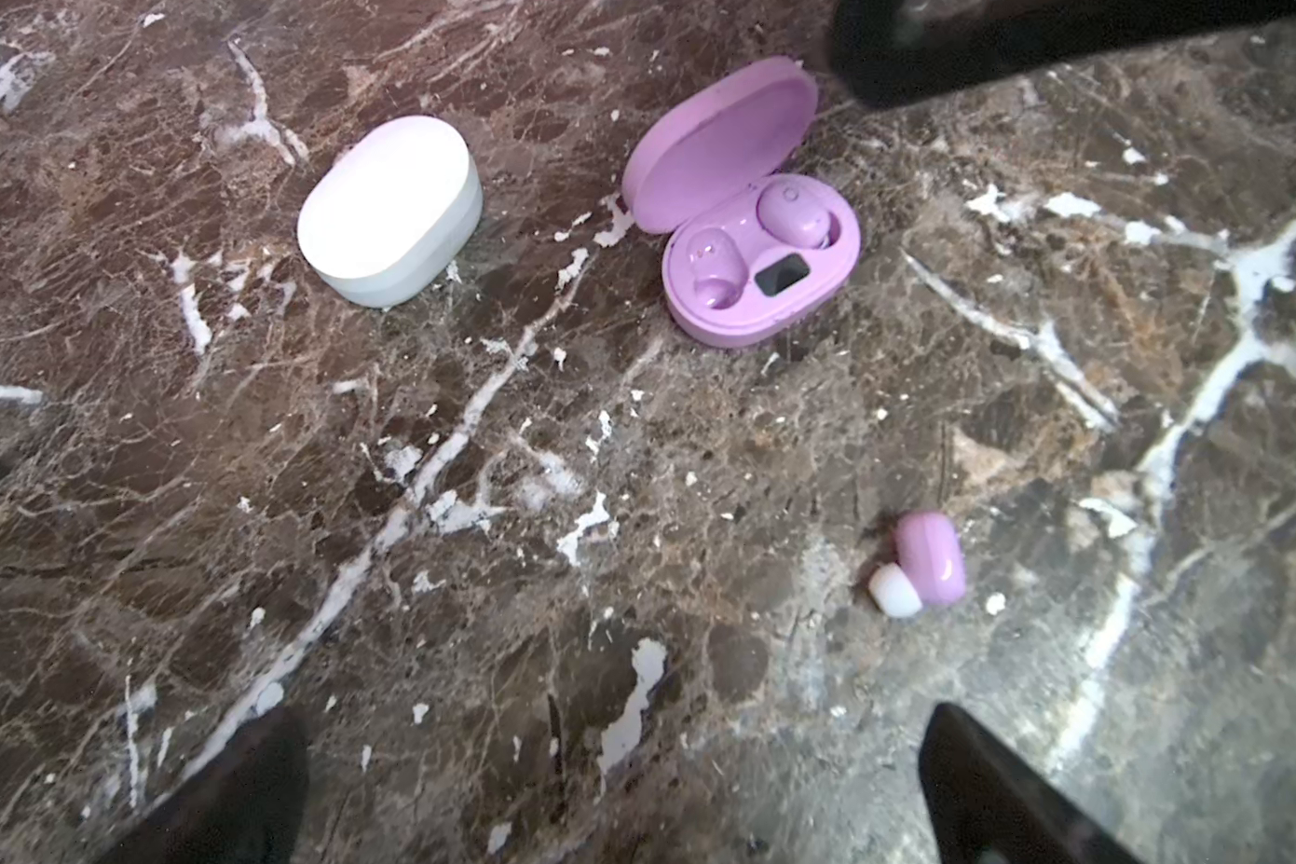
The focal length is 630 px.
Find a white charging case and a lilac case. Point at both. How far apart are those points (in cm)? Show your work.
White charging case: at (391, 211), depth ≈ 18.9 cm
Lilac case: at (745, 281), depth ≈ 18.0 cm
Offset in the image plane ≈ 10.6 cm
Depth offset = 18.9 - 18.0 = 0.9 cm
Total distance = √(offset in the image plane² + depth offset²) = √(10.6² + 0.9²) = 10.6 cm
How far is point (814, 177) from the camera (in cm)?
21.0
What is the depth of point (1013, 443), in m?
0.175
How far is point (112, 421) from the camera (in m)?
0.201
